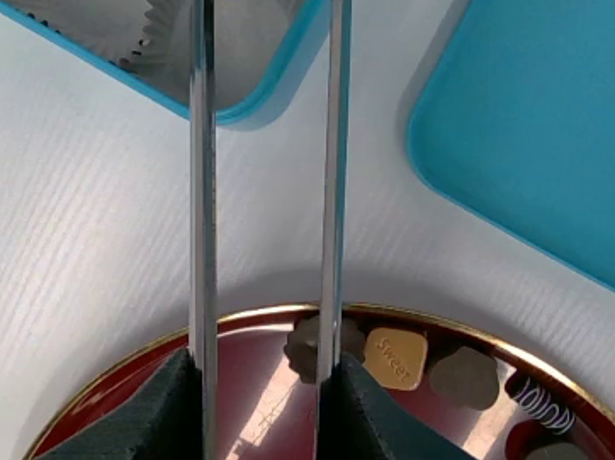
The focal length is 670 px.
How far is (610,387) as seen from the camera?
0.865 feet

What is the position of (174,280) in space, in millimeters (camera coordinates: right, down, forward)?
(-55, 21, 273)

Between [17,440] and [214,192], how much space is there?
0.146 metres

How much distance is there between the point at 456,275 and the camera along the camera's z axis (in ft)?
0.866

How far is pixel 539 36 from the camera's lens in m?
0.252

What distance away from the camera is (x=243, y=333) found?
264 mm

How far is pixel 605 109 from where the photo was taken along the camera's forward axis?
0.253 meters

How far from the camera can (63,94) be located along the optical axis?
0.269 meters

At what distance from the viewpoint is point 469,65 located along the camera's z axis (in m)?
0.255

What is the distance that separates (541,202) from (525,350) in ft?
0.191

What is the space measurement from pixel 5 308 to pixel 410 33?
0.661ft

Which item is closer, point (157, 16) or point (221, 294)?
point (157, 16)

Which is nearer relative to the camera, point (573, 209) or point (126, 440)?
point (126, 440)

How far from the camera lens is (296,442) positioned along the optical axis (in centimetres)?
27.2

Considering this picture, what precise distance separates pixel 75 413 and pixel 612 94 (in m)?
0.239

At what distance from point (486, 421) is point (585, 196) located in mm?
95

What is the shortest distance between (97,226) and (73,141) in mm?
36

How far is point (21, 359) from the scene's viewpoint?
28.3 cm

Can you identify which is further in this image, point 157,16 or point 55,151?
point 55,151

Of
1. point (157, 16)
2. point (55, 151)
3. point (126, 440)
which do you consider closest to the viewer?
point (126, 440)

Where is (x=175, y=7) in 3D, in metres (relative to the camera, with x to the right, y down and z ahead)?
(-0.048, -0.081, 0.247)

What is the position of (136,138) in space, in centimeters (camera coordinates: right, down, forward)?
(-6.9, -3.7, 26.8)

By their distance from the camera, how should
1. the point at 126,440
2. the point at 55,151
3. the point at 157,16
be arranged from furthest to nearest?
the point at 55,151, the point at 157,16, the point at 126,440
